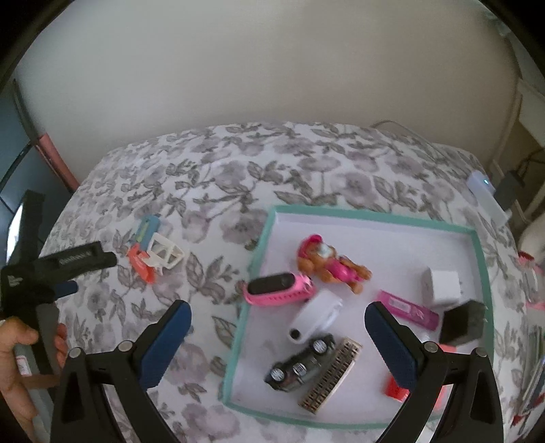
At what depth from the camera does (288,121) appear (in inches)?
16.94

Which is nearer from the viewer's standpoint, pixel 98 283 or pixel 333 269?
pixel 333 269

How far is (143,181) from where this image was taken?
40.2 cm

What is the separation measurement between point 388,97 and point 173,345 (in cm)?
53.0

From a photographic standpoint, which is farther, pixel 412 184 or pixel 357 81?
pixel 357 81

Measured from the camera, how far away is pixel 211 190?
333 millimetres

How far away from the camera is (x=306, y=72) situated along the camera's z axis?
343 millimetres

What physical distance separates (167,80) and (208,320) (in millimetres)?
605

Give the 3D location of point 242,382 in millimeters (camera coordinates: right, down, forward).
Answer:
(-34, 144, 176)

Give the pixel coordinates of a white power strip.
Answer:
(485, 196)

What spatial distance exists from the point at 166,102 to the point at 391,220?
64.2cm

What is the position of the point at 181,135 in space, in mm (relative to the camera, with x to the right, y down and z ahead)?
(-264, -293, 491)

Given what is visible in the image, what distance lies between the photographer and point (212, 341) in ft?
0.673

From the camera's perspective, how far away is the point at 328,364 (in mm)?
162

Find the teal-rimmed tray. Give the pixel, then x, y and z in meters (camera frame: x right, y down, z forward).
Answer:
(375, 216), at (0.118, -0.029, 0.230)

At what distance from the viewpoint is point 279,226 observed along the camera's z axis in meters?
0.268

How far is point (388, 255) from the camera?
0.225 m

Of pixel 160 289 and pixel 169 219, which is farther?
pixel 169 219

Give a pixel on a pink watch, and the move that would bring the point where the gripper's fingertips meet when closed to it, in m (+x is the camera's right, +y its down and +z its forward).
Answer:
[277,290], offset (0.000, 0.006, 0.047)

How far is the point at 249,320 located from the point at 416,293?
0.622ft

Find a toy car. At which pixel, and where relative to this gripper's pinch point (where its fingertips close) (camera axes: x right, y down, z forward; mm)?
(302, 364), offset (21, 68, 24)
